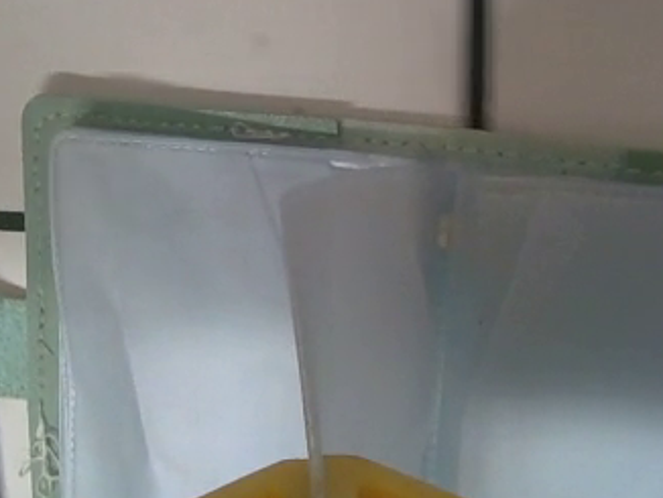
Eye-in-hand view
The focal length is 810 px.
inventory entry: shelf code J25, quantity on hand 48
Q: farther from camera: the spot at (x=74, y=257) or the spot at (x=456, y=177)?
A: The spot at (x=74, y=257).
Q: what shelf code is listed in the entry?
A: J25
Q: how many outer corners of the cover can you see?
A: just one
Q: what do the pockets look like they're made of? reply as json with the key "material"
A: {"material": "plastic"}
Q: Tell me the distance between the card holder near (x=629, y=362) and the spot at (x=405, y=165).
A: The distance is about 5 cm.
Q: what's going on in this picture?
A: a pale green holder with stitched edges and clear sleeves lies open on a light surface with dark lines, with something yellow poking in at the bottom.
